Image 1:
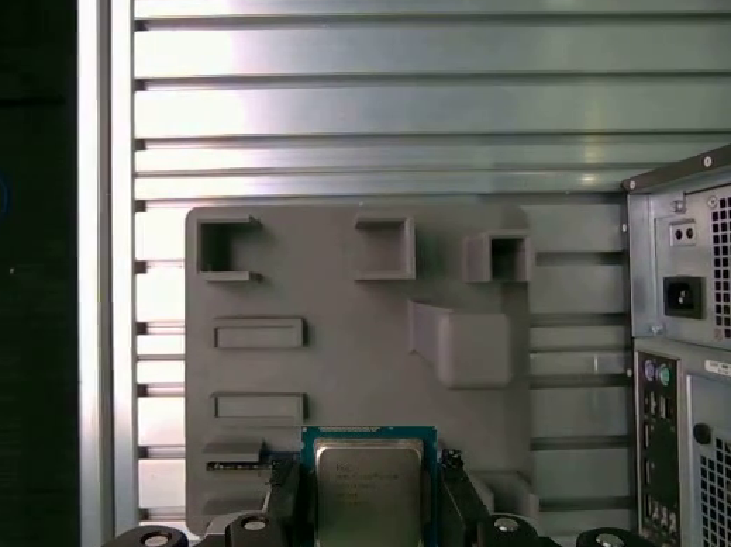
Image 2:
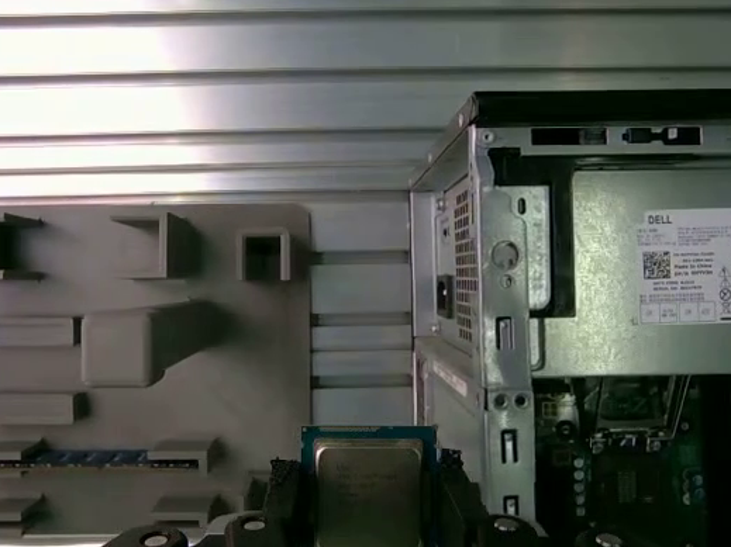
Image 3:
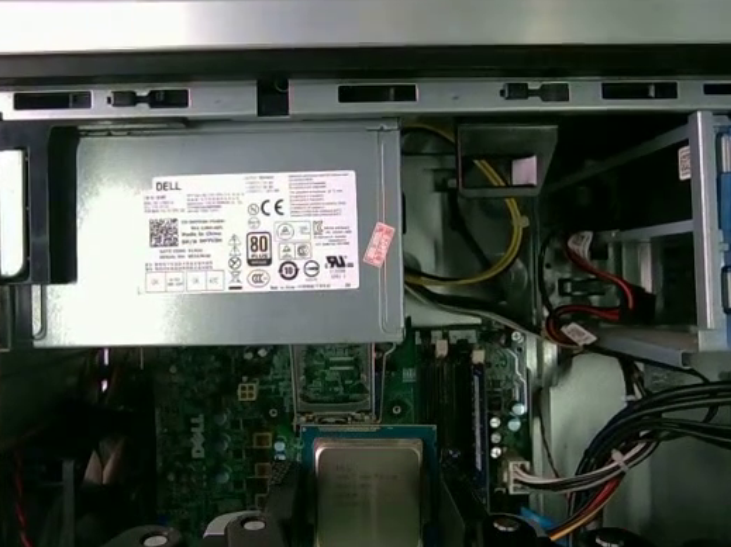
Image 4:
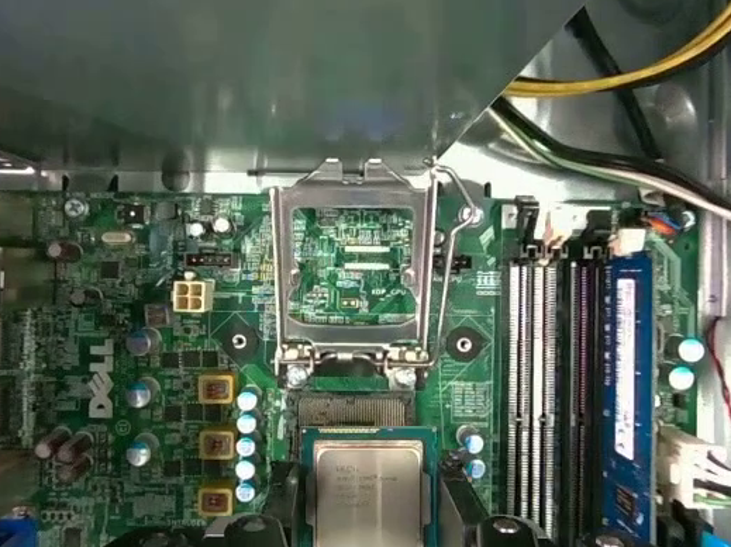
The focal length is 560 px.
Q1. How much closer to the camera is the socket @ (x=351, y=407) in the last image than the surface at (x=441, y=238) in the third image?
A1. 17.2 centimeters

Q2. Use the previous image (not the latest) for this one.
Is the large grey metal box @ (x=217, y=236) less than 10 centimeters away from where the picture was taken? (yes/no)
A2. no

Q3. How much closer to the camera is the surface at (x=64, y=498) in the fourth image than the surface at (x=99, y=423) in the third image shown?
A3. 5.2 centimeters

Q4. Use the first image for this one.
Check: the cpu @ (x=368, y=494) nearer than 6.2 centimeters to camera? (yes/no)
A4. no

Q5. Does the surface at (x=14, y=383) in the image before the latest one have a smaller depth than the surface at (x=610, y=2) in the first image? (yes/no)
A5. yes

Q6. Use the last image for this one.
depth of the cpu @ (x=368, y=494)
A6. ~15.3 centimeters

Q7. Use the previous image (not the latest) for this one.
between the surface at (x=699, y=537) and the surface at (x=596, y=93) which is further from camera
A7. the surface at (x=699, y=537)

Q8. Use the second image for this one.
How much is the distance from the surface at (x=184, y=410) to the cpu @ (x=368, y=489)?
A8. ~23.1 centimeters

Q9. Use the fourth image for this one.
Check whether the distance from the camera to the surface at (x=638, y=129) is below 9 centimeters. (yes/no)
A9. no

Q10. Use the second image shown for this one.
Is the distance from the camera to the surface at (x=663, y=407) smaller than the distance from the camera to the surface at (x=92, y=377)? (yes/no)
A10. no

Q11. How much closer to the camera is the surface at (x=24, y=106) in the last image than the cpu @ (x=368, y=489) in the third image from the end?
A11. 3.5 centimeters

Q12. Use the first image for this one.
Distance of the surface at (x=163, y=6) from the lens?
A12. ~35.7 centimeters

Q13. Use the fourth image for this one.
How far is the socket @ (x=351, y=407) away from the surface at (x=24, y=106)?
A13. ~12.6 centimeters

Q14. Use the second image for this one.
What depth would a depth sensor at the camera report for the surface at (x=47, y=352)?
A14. ~34.1 centimeters

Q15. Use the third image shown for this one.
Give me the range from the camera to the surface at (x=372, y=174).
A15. ~20.0 centimeters

